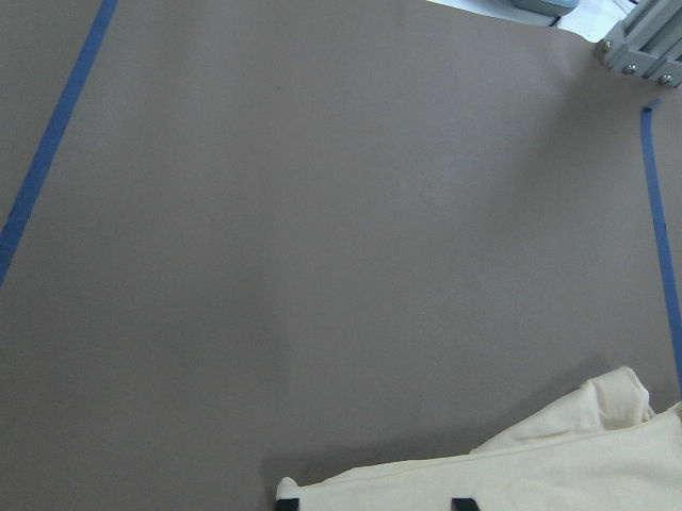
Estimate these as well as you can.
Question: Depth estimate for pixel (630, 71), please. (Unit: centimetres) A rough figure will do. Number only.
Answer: 39

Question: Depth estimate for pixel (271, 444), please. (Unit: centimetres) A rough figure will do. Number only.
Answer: 24

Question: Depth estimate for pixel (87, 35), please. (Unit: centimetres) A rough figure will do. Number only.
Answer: 31

